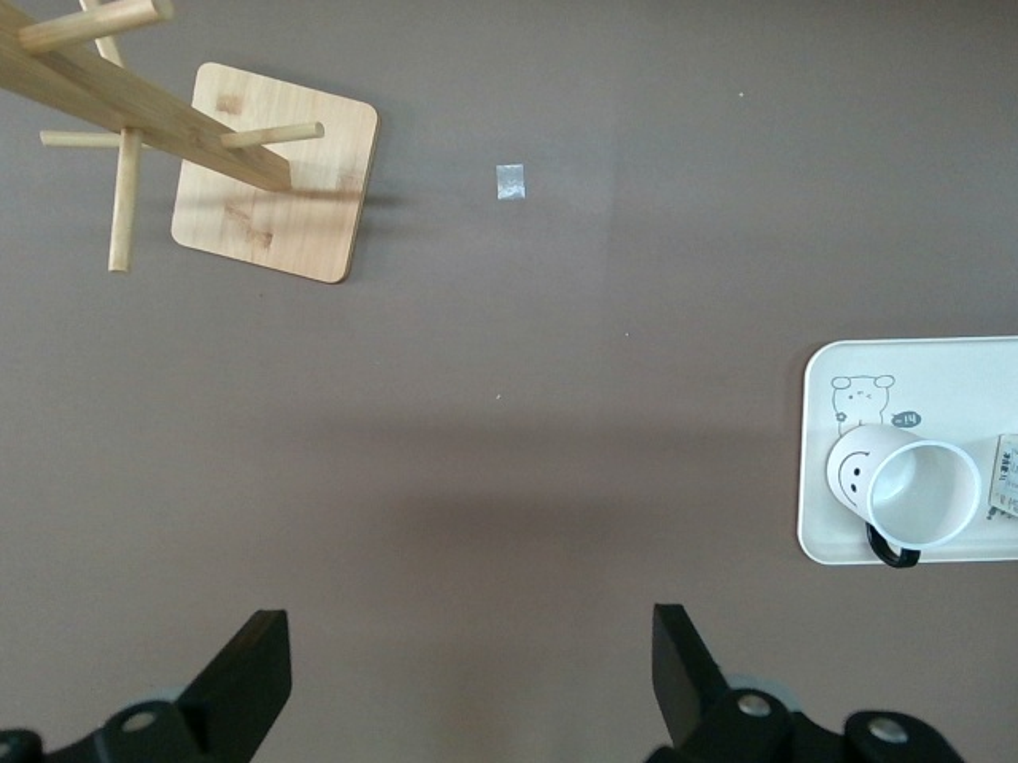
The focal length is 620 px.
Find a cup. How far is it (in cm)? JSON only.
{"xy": [913, 485], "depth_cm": 58.0}
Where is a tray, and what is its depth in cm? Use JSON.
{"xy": [948, 390], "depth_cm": 57.8}
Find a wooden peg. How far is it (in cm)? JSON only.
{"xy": [83, 32], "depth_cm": 24.3}
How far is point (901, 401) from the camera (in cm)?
58.0
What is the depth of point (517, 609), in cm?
61.7
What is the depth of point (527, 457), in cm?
59.3
